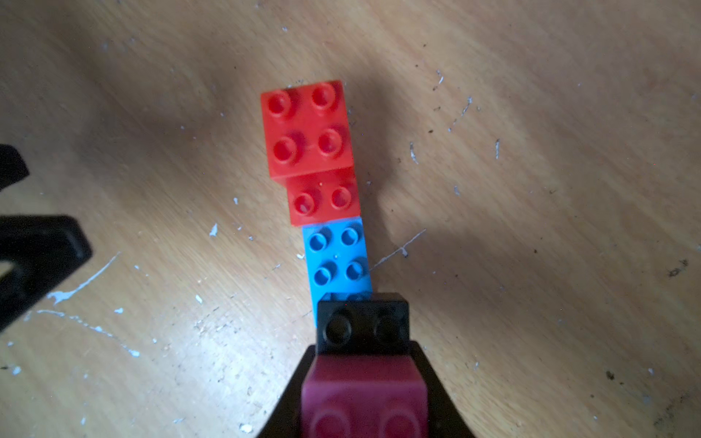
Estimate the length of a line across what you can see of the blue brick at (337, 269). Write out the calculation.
Real span ≈ 2.9 cm
Opposite edges: (307, 273), (368, 265)
Apparent span = √((368 − 307)² + (273 − 265)²) = 62 px
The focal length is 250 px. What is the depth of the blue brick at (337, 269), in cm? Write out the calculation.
Depth = focal length × real span ÷ apparent span = 250 × 2.9 ÷ 62 = 11.7 cm
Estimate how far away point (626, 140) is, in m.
0.147
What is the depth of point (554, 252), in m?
0.143
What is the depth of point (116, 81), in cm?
15.7
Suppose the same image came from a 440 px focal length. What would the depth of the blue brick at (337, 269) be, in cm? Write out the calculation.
Depth = focal length × real span ÷ apparent span = 440 × 2.9 ÷ 62 = 20.6 cm
